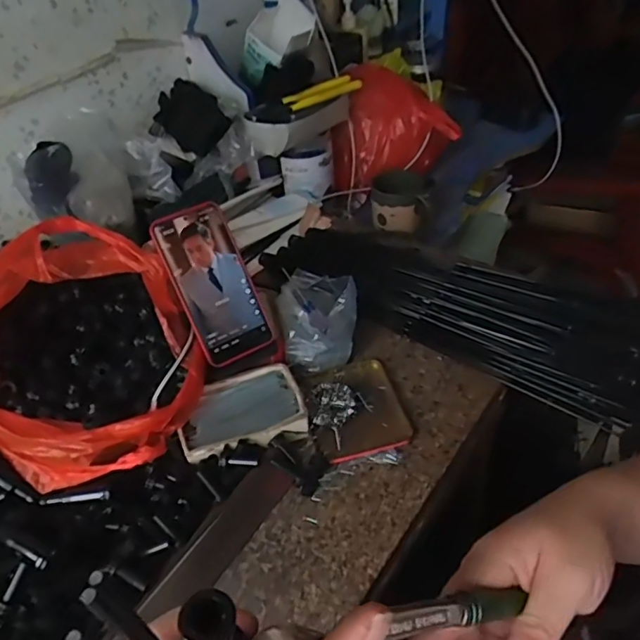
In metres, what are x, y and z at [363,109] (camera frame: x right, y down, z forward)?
(0.076, -0.368, 0.950)

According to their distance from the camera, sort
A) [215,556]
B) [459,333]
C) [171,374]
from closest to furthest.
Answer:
[215,556] → [171,374] → [459,333]

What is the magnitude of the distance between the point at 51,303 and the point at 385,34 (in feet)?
3.063

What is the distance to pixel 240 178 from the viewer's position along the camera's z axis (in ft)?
3.172

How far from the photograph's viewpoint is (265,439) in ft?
1.792

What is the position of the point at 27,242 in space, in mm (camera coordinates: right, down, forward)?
(-293, -77, 544)

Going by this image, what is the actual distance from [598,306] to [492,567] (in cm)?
46.9

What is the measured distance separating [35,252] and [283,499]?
0.344 meters

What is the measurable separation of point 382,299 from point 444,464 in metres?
0.225

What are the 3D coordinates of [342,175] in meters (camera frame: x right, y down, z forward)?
(0.041, -0.267, 1.005)

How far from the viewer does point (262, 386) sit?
59.8 centimetres

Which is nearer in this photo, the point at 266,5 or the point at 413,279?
the point at 413,279

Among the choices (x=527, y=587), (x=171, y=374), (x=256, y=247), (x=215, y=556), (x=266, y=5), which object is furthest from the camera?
(x=266, y=5)

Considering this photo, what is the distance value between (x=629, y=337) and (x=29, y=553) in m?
0.619

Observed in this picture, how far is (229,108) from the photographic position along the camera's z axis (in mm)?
850

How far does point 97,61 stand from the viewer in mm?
788

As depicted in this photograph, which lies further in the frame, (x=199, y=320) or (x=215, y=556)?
(x=199, y=320)

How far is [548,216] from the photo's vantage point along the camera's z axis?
1.499 meters

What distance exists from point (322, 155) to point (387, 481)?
585mm

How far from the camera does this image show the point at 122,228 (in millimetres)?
758

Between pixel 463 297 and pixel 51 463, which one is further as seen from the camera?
pixel 463 297

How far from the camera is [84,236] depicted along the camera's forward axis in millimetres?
585

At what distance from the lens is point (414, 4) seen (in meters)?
1.076
